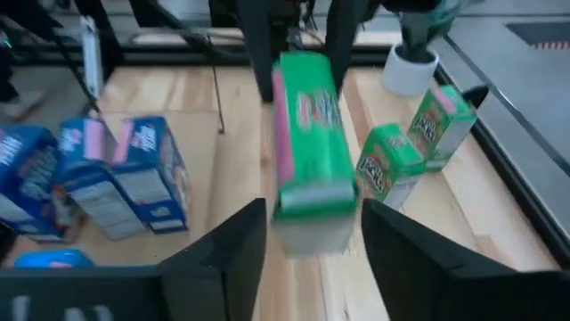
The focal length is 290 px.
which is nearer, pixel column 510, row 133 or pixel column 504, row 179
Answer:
pixel column 504, row 179
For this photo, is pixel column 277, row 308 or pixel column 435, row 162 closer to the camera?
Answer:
pixel column 277, row 308
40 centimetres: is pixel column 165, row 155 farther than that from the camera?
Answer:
no
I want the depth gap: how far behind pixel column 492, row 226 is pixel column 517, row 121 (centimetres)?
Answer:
162.7 centimetres
